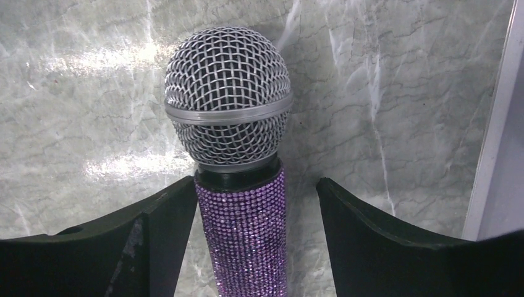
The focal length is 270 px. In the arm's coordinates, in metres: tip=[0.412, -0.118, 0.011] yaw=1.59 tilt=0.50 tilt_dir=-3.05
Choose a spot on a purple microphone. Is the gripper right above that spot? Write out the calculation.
Purple microphone: at (230, 95)
Spot straight below the gripper: (256, 180)
Error right in the picture ≈ -0.005 m
Error up in the picture ≈ 0.053 m
Picture right, in the arm's axes = (cos(yaw), sin(yaw)) = (cos(1.59), sin(1.59)) = (-0.019, 1.000)
Picture up, in the arm's axes = (-sin(yaw), cos(yaw)) = (-1.000, -0.019)
Move = error right · picture right + error up · picture up = -0.005 · (-0.019, 1.000) + 0.053 · (-1.000, -0.019) = (-0.053, -0.006) m
Goal = tip + move = (0.412, -0.118) + (-0.053, -0.006) = (0.359, -0.124) m
Length of the move = √((-0.053)² + (-0.006)²) = 0.053 m
Lined up (within 0.02 m)? 0.053 ≥ 0.02, so no
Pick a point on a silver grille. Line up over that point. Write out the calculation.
Silver grille: at (226, 75)
Spot straight below the gripper: (256, 180)
Error right in the picture ≈ -0.007 m
Error up in the picture ≈ 0.060 m
Picture right, in the arm's axes = (cos(yaw), sin(yaw)) = (cos(1.59), sin(1.59)) = (-0.019, 1.000)
Picture up, in the arm's axes = (-sin(yaw), cos(yaw)) = (-1.000, -0.019)
Move = error right · picture right + error up · picture up = -0.007 · (-0.019, 1.000) + 0.060 · (-1.000, -0.019) = (-0.060, -0.008) m
Goal = tip + move = (0.412, -0.118) + (-0.060, -0.008) = (0.352, -0.126) m
Length of the move = √((-0.060)² + (-0.008)²) = 0.061 m
Already lined up (within 0.02 m)? 0.061 ≥ 0.02, so no
